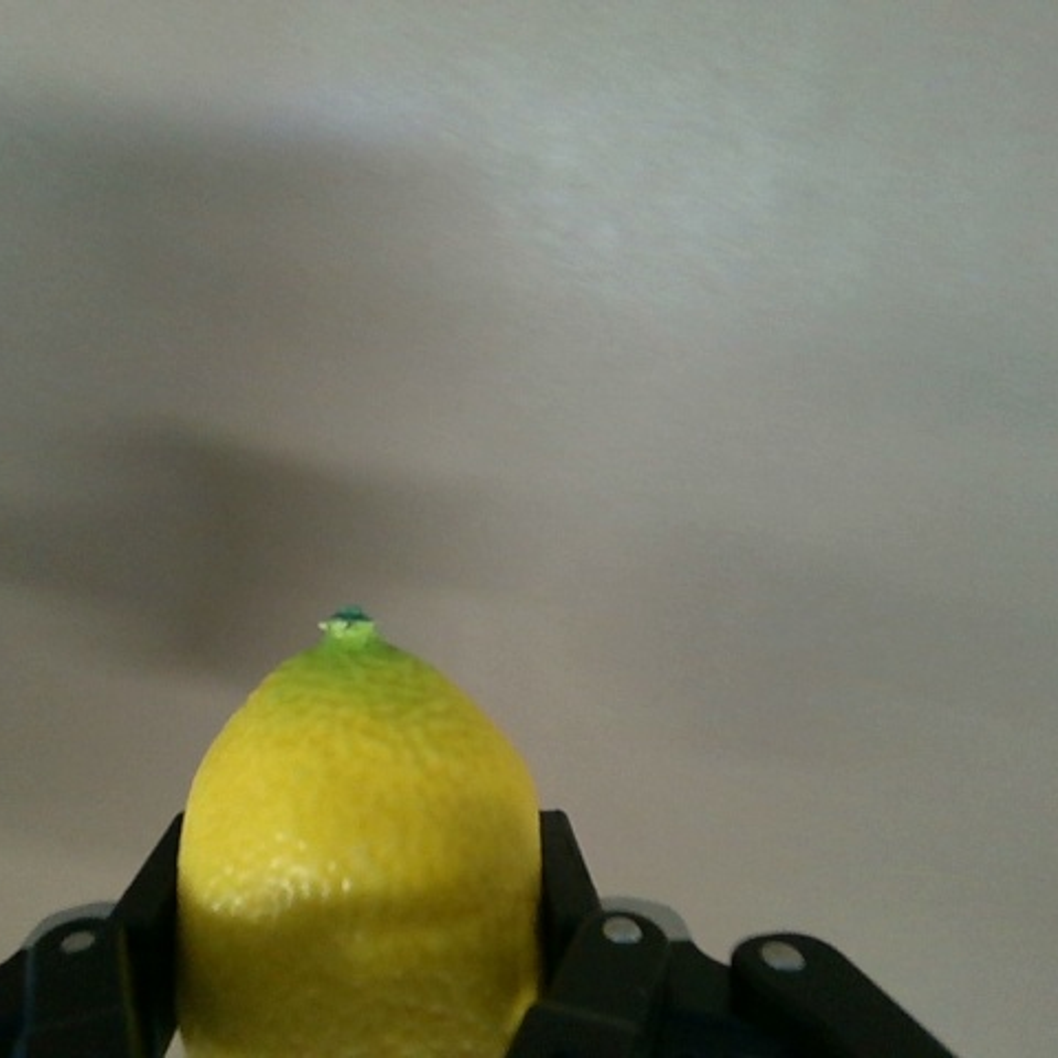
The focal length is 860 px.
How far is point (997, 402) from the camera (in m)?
0.263
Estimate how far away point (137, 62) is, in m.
0.227
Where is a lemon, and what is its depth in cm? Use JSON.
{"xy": [362, 838], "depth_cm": 11.4}
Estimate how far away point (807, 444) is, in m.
0.268
